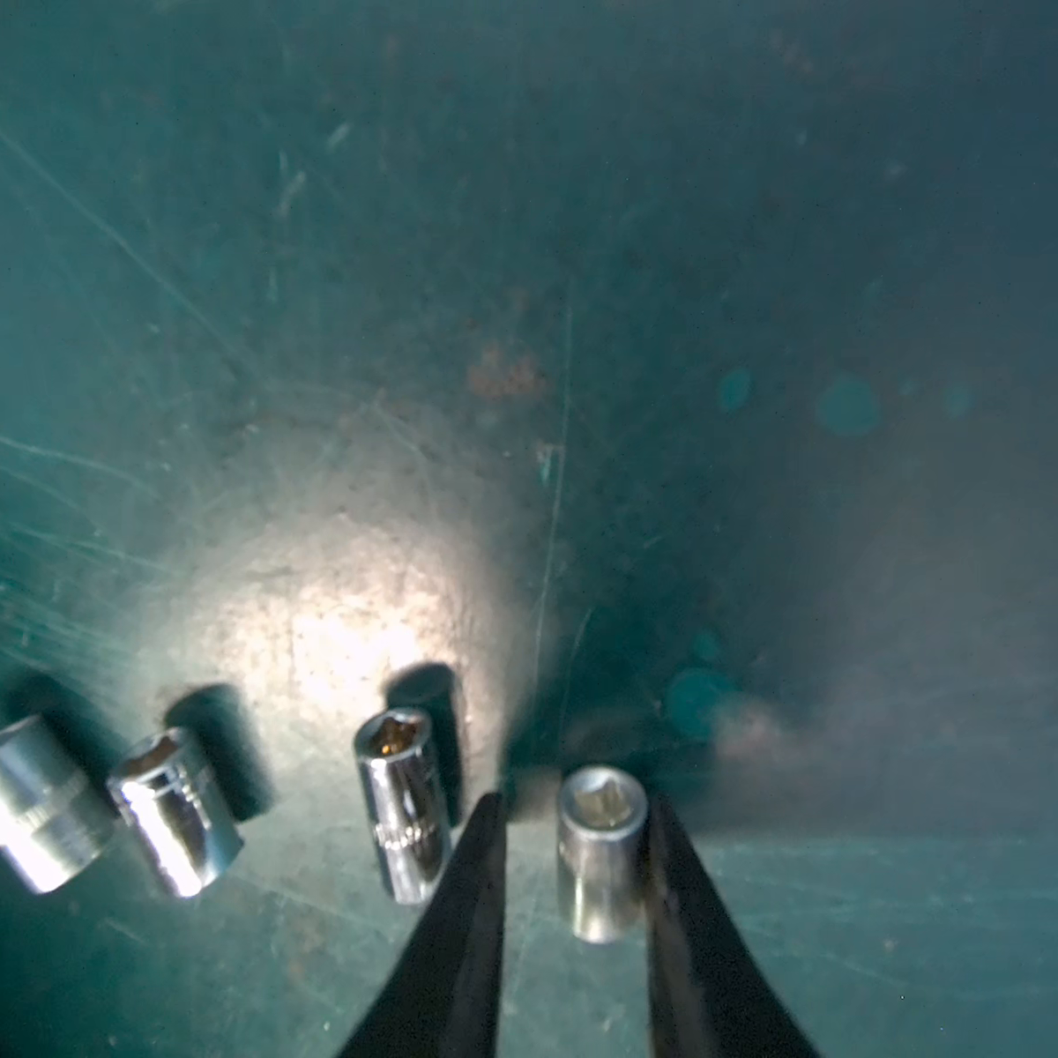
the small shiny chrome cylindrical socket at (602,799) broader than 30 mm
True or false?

false

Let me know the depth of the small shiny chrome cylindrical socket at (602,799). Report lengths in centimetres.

The camera is 8.8 cm from the small shiny chrome cylindrical socket at (602,799).

